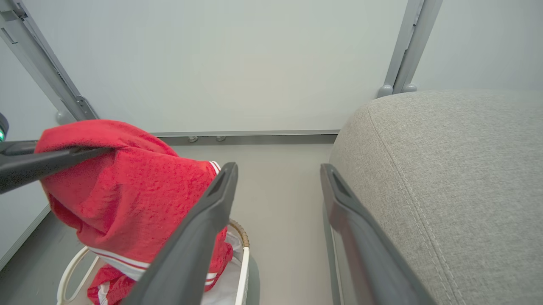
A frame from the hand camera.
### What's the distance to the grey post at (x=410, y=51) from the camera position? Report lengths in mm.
About 527 millimetres from the camera.

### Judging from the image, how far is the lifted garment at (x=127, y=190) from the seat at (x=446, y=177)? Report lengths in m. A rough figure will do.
About 0.31 metres, straight-line.

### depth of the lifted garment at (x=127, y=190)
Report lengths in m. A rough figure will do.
Roughly 0.19 metres.

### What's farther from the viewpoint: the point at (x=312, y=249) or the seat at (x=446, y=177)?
The point at (x=312, y=249) sits farther back.

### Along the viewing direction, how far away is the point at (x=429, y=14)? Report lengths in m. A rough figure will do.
0.47 metres, roughly.

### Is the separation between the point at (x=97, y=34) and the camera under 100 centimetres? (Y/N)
Y

